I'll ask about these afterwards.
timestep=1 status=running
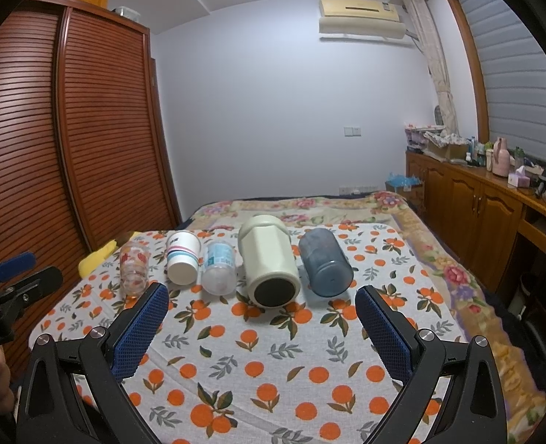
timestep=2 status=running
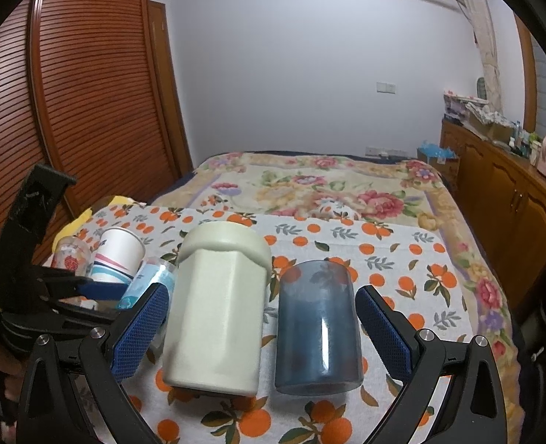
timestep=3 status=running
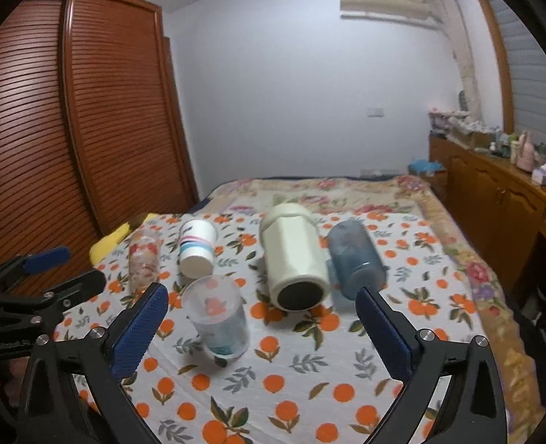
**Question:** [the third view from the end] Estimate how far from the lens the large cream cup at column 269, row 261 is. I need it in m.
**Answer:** 0.288 m

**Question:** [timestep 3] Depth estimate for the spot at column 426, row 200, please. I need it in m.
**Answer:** 1.009 m

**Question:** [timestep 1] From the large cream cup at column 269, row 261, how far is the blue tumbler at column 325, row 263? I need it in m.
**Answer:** 0.075 m

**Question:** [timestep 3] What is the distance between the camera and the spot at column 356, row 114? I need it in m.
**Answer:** 1.884 m

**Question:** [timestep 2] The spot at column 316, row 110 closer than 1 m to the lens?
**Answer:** no

